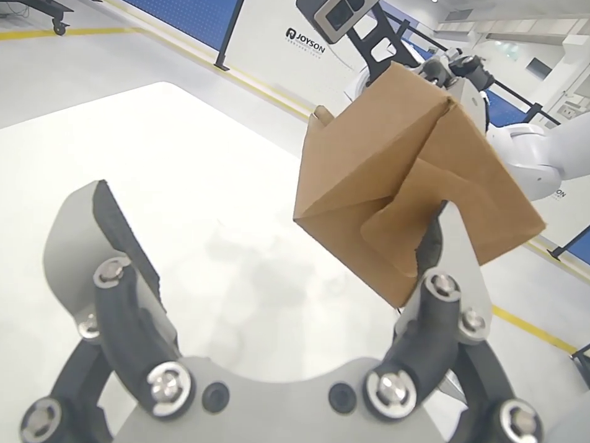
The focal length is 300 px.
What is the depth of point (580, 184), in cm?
289.8
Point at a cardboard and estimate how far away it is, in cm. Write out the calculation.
Pixel: (379, 166)
Edges: (321, 243), (482, 133)
Span in the image = √((482 - 321)² + (243 - 133)²) = 195 px
Physical span ≈ 8.0 cm
Depth = focal length · physical span / span in the image = 300 · 8.0 / 195 = 12.3 cm
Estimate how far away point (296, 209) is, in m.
0.139
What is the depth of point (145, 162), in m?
0.446
